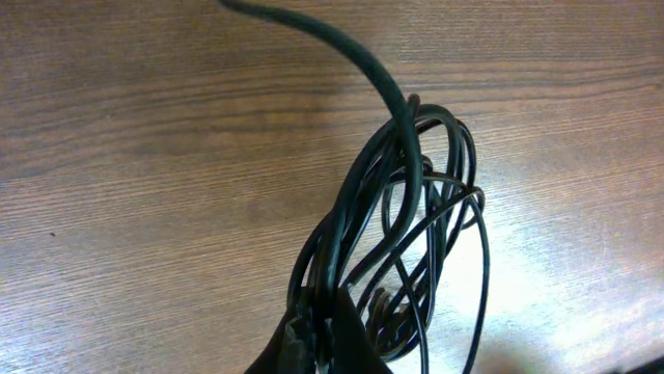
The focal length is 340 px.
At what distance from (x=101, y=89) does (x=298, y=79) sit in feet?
0.35

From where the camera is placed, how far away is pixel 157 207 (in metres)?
0.20

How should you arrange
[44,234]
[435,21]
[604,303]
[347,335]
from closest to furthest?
[347,335], [44,234], [435,21], [604,303]

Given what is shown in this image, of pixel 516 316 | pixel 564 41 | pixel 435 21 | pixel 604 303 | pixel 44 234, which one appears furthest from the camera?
pixel 604 303

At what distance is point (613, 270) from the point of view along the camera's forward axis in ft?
1.10

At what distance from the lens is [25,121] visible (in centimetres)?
17.1

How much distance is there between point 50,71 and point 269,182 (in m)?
0.13

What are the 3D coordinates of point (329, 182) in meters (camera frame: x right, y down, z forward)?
(-0.002, -0.003, 0.226)

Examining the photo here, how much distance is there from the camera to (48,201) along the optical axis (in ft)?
0.59

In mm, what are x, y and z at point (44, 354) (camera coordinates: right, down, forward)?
(-170, 98, 197)

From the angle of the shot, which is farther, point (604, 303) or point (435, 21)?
point (604, 303)

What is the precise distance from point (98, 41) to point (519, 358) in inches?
16.26

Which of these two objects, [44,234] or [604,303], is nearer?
[44,234]

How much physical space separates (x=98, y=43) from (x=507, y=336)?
14.95 inches

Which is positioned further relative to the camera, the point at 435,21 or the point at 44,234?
the point at 435,21

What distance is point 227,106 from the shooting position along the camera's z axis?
0.20 metres

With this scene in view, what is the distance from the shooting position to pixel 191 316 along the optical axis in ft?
0.71

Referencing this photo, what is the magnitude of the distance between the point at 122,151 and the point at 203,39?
0.251 feet

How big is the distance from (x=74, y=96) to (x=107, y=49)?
0.099 ft

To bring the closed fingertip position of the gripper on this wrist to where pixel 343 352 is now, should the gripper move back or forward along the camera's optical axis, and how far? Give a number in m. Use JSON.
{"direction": "back", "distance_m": 0.034}

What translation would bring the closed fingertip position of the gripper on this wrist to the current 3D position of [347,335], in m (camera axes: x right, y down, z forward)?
(0.004, -0.004, -0.028)

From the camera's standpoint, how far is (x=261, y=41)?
0.20m

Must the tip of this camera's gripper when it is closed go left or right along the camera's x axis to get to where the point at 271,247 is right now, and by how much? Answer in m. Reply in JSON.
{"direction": "left", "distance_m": 0.040}

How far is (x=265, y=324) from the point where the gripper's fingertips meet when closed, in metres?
0.16

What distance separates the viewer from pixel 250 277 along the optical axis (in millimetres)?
224

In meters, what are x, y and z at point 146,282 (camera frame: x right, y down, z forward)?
(-0.114, 0.058, 0.205)

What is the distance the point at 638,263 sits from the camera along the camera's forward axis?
344 mm
